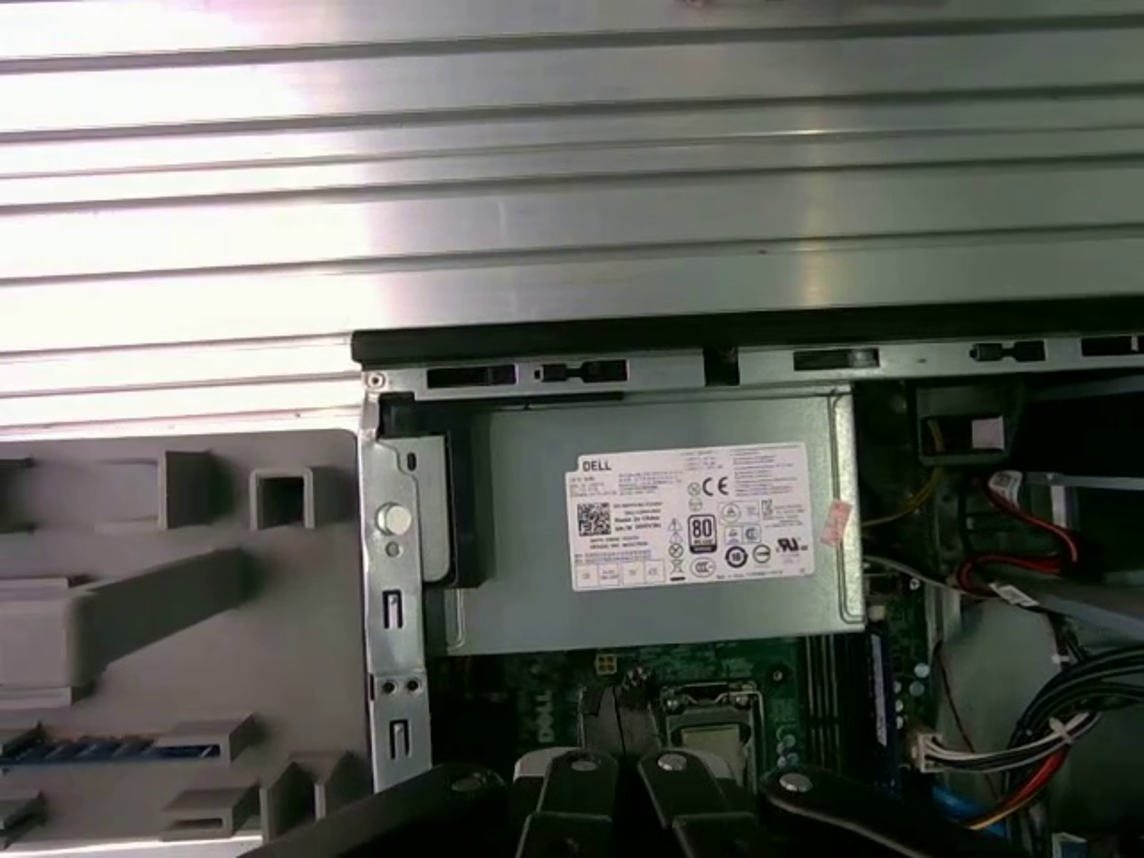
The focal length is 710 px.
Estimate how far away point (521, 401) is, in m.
0.22
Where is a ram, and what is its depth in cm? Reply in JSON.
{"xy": [81, 749], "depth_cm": 35.3}
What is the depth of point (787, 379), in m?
0.22
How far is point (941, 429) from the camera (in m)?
0.23
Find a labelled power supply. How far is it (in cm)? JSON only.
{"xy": [651, 537], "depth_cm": 22.4}
